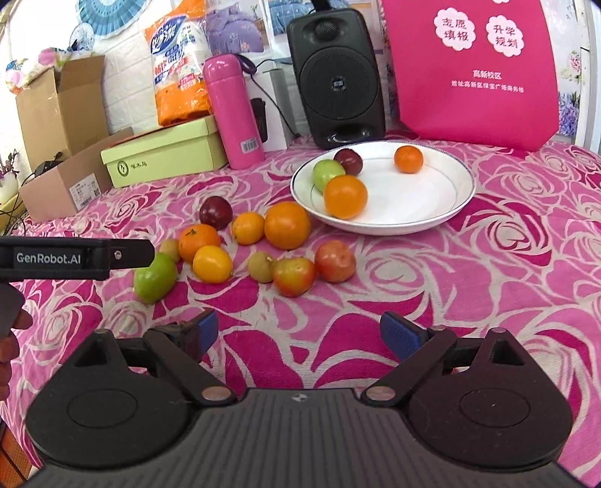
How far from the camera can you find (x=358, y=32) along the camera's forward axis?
12.20 inches

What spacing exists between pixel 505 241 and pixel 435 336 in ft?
0.621

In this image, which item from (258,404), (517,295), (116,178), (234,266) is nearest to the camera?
(258,404)

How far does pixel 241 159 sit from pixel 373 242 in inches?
11.04

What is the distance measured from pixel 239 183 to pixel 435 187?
25.6cm

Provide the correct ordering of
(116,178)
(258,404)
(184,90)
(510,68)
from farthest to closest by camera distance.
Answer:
1. (116,178)
2. (184,90)
3. (510,68)
4. (258,404)

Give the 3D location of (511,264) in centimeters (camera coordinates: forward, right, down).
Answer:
(18.2, 17.2, 1.7)

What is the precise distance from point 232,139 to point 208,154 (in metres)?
0.050

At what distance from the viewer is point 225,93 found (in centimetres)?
37.4

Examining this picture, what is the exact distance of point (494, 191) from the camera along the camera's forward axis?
0.263m

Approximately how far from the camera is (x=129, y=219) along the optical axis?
367mm

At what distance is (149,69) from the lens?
1.604 feet

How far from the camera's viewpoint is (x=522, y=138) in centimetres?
31.8

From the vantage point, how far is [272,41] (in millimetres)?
429

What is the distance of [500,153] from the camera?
32.5cm

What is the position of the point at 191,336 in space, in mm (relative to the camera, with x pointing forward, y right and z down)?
(95, -41, 35)

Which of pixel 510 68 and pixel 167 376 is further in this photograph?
pixel 510 68

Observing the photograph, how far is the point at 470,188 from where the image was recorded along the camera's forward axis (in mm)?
238

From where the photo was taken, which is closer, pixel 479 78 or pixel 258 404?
pixel 258 404

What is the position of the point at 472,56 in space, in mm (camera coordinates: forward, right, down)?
(288, 257, -279)

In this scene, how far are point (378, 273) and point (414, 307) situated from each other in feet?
0.141

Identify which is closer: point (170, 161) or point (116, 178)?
point (170, 161)

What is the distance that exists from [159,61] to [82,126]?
0.277 meters
